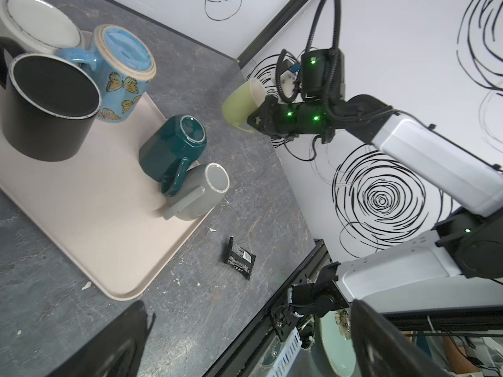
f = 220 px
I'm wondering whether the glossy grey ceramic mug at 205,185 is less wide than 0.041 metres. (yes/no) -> No
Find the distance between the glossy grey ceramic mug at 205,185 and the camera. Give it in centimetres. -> ~34.9 centimetres
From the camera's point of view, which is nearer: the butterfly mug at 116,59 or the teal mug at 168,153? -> The butterfly mug
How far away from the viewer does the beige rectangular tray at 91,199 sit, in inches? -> ~12.2 inches
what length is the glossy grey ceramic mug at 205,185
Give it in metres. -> ~0.117 metres
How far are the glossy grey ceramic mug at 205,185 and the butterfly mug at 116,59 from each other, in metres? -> ~0.199 metres
